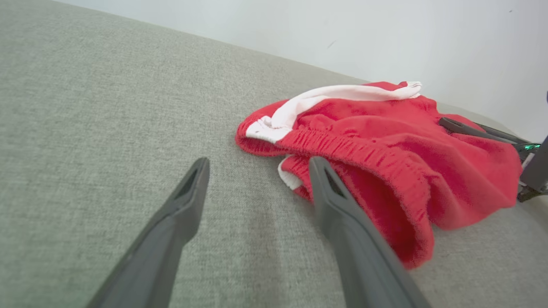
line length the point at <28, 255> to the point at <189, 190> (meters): 0.064
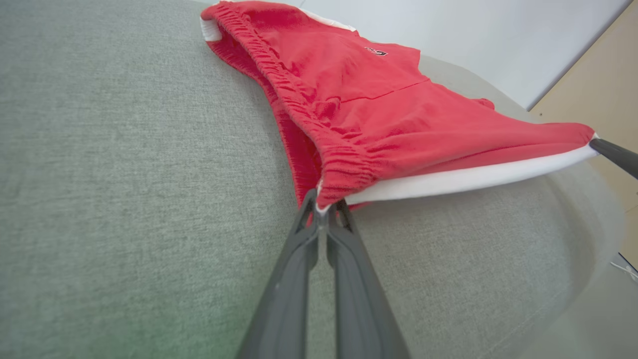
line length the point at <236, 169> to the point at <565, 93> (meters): 1.624
